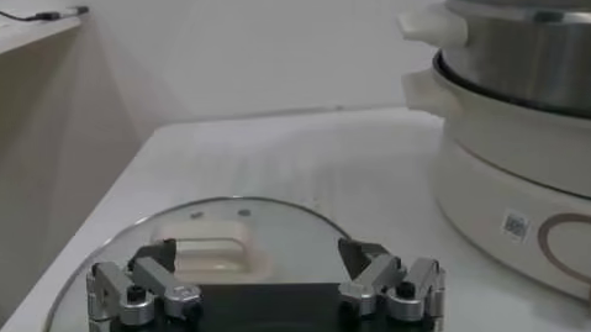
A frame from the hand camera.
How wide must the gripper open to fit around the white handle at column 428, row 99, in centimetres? approximately 3.7 centimetres
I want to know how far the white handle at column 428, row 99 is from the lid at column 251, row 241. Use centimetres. approximately 19.2 centimetres
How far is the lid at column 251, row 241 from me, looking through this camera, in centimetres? approximately 32.9 centimetres
